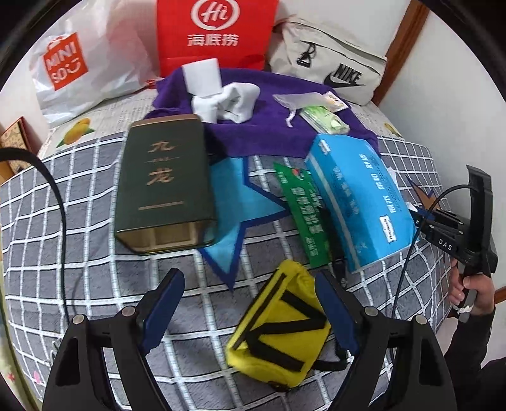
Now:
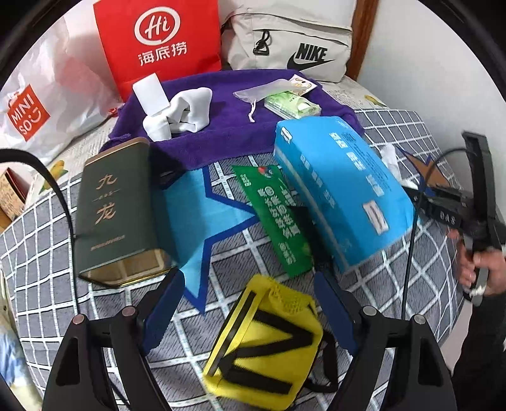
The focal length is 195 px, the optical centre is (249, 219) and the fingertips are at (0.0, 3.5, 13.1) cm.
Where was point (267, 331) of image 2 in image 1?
[290, 312]
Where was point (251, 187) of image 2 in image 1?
[287, 184]
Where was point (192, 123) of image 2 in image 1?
[236, 114]
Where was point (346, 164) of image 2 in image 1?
[369, 182]
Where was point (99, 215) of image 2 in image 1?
[152, 177]
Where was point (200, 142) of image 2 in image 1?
[248, 134]
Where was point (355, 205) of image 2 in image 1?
[373, 215]
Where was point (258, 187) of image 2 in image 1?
[292, 185]
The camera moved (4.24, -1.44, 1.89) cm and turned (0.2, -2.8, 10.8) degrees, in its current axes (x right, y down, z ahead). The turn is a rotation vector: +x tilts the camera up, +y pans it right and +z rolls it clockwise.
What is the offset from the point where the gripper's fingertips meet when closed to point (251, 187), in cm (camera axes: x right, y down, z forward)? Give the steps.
In image 1: (287, 184)
Lens distortion: small
Corrected for the turn = (287, 184) rotated by (-0.2, 2.8, -10.8) degrees = (290, 177)
Disparity in x = 290 - 251 = 39 px
Pixels from centre = 290 - 249 = 41 px
Depth = (focal length × move right - pixels from centre × move ahead) / disparity = (195 × 4.24 - 41 × 1.89) / 39 = (826.8 - 77.49) / 39 = 749.31 / 39 = 19.2 cm
Right of the camera = (x - centre x) × depth / focal length = (251 - 249) × 19.2 / 195 = 0.2 cm
Down from the camera = (y - centre y) × depth / focal length = (187 - 219) × 19.2 / 195 = -3.2 cm
From the fingertips = (right, down, depth) - fingertips = (0.2, -3.2, 19.2) - (0.0, 3.5, 13.1) = (0.2, -6.7, 6.1) cm
Between the fingers? no
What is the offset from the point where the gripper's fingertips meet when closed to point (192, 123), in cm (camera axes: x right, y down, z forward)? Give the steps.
In image 1: (236, 114)
Lens distortion: too large to triangulate
Depth by eye ≈ 22.6 cm
Right of the camera ≈ -7.5 cm
Down from the camera ≈ -12.7 cm
From the fingertips = (right, down, depth) - fingertips = (-7.5, -12.7, 22.6) - (0.0, 3.5, 13.1) = (-7.5, -16.2, 9.5) cm
Between the fingers? no
